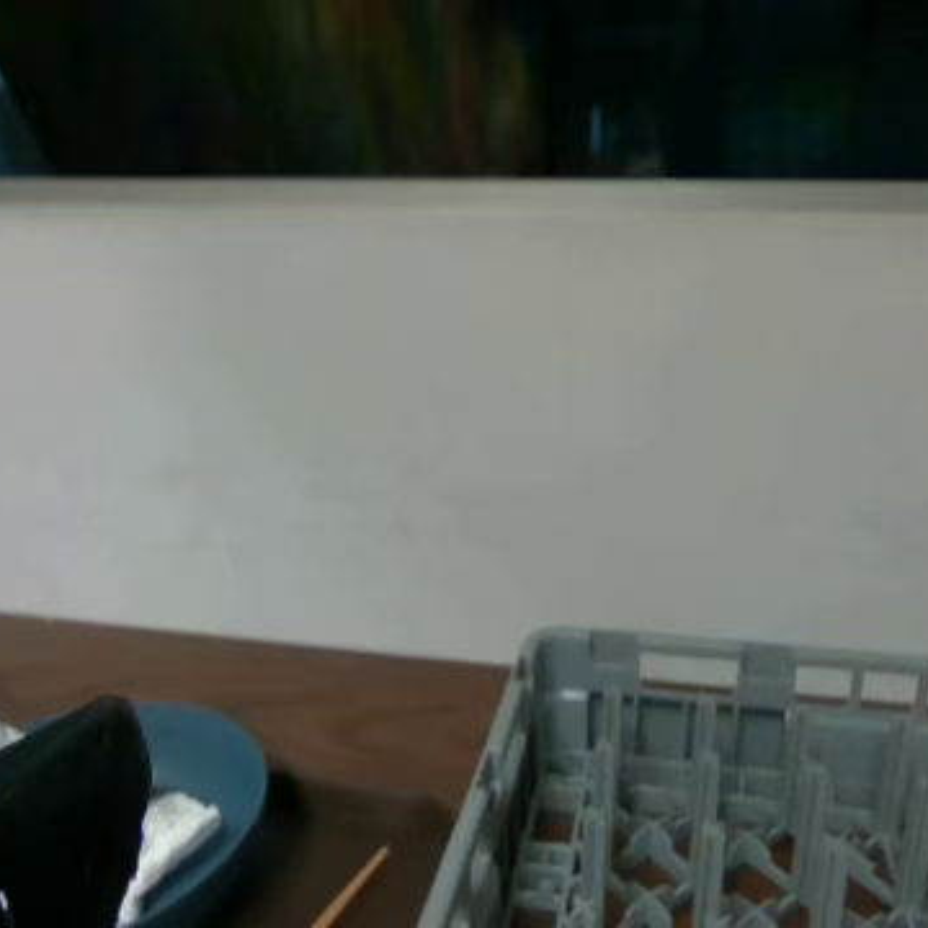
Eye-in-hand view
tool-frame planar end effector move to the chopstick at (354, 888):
left 10.4 cm, down 32.5 cm
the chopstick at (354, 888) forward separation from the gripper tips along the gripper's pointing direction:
24.0 cm
